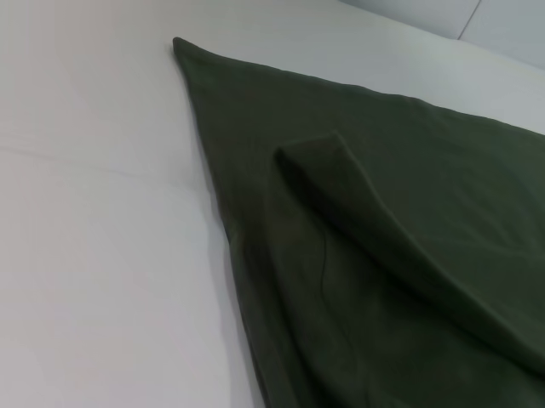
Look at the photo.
* **range delta the spot at pixel (279, 134) minus the spot at pixel (91, 380):** 19 cm.
* **distance camera to the spot at pixel (236, 354):** 22 cm.
* **farther from viewpoint the spot at pixel (472, 365) vs the spot at pixel (213, 22):** The spot at pixel (213, 22).
* **the spot at pixel (92, 364) depth (from camera):** 20 cm.
